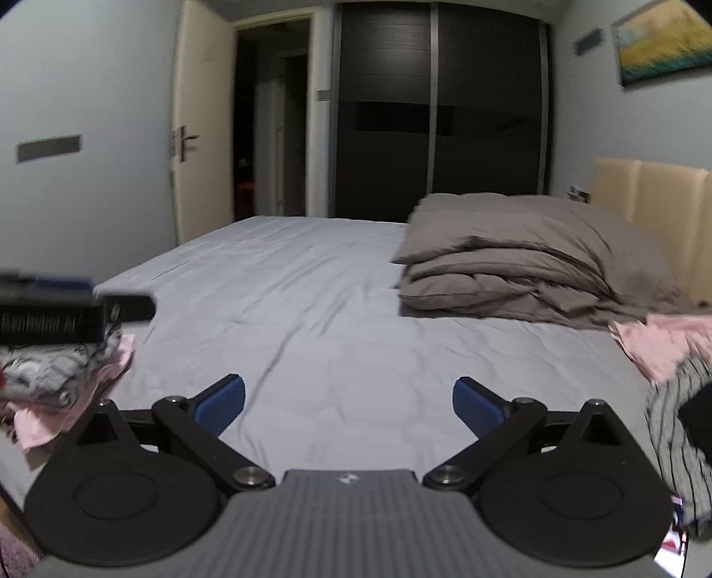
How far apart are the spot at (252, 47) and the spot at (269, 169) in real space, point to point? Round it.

1.6 m.

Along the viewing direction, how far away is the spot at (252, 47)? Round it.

2.9 m.

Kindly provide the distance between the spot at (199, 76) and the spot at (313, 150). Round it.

1.1 m.

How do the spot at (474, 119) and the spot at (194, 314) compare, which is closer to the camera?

The spot at (194, 314).

